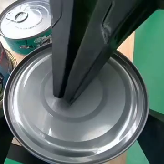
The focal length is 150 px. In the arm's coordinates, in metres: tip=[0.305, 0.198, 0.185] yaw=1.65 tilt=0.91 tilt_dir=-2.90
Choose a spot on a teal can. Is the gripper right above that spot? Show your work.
Teal can: at (25, 27)
Spot straight below the gripper: (74, 109)
Error right in the image ≈ -0.057 m
Error up in the image ≈ 0.116 m
Image right, in the arm's axes = (cos(yaw), sin(yaw)) = (cos(1.65), sin(1.65)) = (-0.079, 0.997)
Image up, in the arm's axes = (-sin(yaw), cos(yaw)) = (-0.997, -0.079)
Move = error right * image right + error up * image up = -0.057 * (-0.079, 0.997) + 0.116 * (-0.997, -0.079) = (-0.111, -0.066) m
Goal = tip + move = (0.305, 0.198) + (-0.111, -0.066) = (0.194, 0.132) m
Distance to move = sqrt((-0.111)^2 + (-0.066)^2) = 0.129 m
Lined up (within 0.02 m)? 0.129 >= 0.02, so no
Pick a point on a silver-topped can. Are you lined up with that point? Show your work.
Silver-topped can: at (72, 113)
Spot straight below the gripper: (74, 109)
Error right in the image ≈ 0.003 m
Error up in the image ≈ -0.013 m
Image right, in the arm's axes = (cos(yaw), sin(yaw)) = (cos(1.65), sin(1.65)) = (-0.079, 0.997)
Image up, in the arm's axes = (-sin(yaw), cos(yaw)) = (-0.997, -0.079)
Move = error right * image right + error up * image up = 0.003 * (-0.079, 0.997) + (-0.013) * (-0.997, -0.079) = (0.013, 0.004) m
Goal = tip + move = (0.305, 0.198) + (0.013, 0.004) = (0.318, 0.202) m
Distance to move = sqrt(0.013^2 + 0.004^2) = 0.014 m
Lined up (within 0.02 m)? 0.014 < 0.02, so yes
